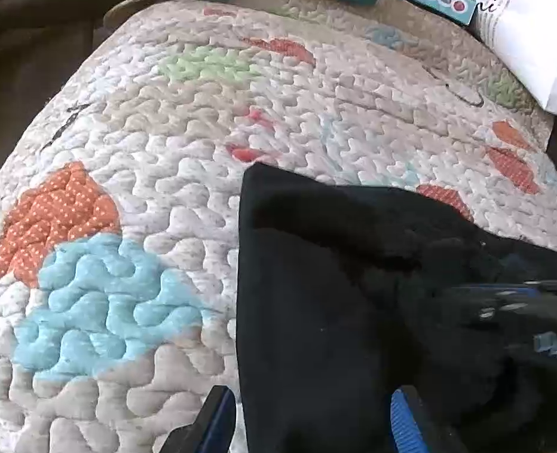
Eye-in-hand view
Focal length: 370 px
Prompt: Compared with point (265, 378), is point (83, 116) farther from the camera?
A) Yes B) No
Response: A)

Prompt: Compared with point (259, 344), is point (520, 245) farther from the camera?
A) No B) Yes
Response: B)

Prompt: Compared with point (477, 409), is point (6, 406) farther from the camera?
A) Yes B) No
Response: B)

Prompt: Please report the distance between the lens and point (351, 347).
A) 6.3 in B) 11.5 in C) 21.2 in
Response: A)

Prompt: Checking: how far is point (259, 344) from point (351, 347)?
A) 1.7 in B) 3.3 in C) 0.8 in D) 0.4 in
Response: A)

